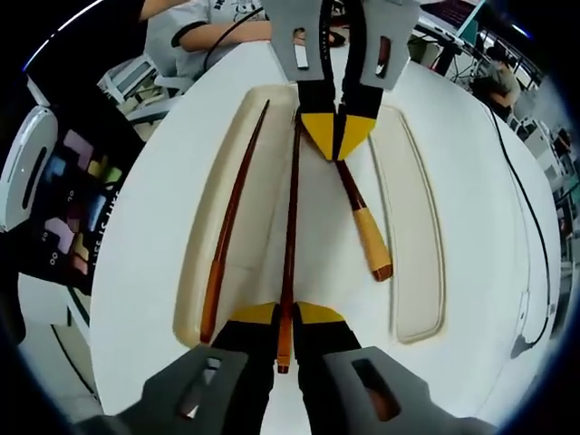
What is the depth value of the surface at (x=399, y=162)?
a) 43 mm b) 153 mm c) 81 mm
Answer: b
Is the orange handle @ (x=371, y=240) set back farther from the camera than the surface at (x=317, y=182)?
a) Yes b) No
Answer: b
What's the camera's distance to the surface at (x=276, y=103)?
a) 38 mm b) 84 mm c) 184 mm d) 405 mm
Answer: c
In this picture, how far from the camera is the surface at (x=225, y=185)?
a) 245 mm b) 152 mm c) 59 mm d) 94 mm
Answer: b
Along the camera's optical axis, how much farther is the surface at (x=330, y=228) than the surface at (x=333, y=375)?
a) 251 mm b) 153 mm c) 413 mm d) 93 mm
Answer: d
In the actual world, the long brown chopstick @ (x=292, y=227) is how far from the orange handle @ (x=371, y=240)?
a) 58 mm b) 38 mm c) 25 mm d) 89 mm
Answer: a
How long would a straight line from the white cutlery case @ (x=245, y=245) to the surface at (x=261, y=254) be?
Answer: 14 mm
